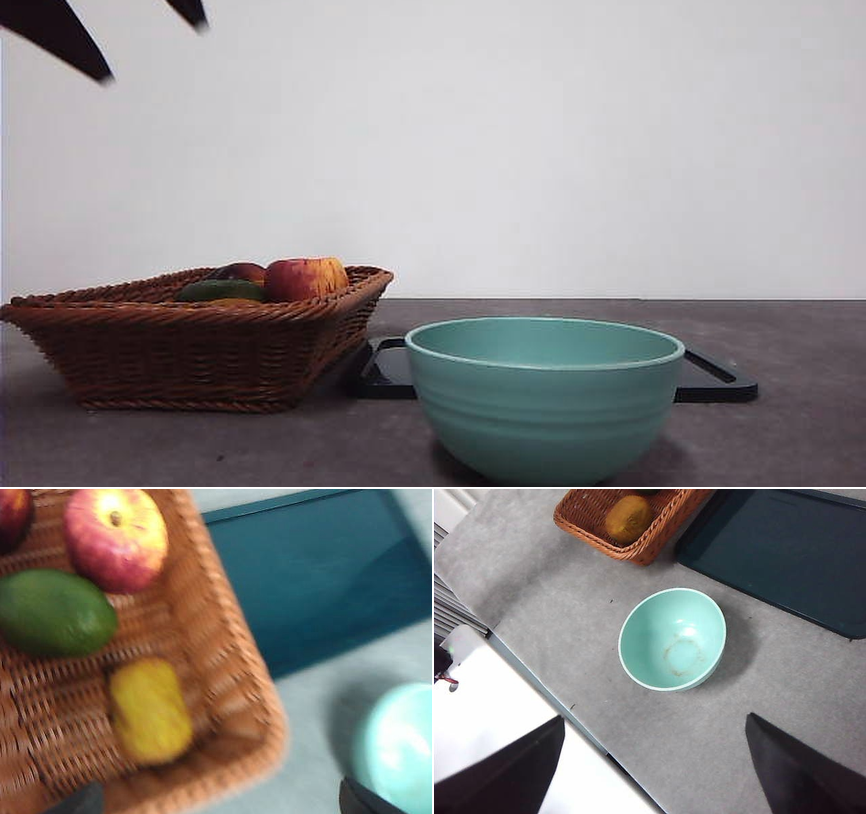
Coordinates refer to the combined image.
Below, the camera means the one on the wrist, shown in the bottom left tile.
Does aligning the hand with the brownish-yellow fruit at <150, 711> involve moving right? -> No.
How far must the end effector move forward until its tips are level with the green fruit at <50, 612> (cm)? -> ~15.9 centimeters.
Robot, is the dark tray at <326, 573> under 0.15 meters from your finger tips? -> No.
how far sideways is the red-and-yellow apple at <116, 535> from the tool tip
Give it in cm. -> Left: 6.9 centimeters.
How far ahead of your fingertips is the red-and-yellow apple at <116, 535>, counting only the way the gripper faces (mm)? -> ~180 millimeters.
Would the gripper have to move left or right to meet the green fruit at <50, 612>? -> Left.
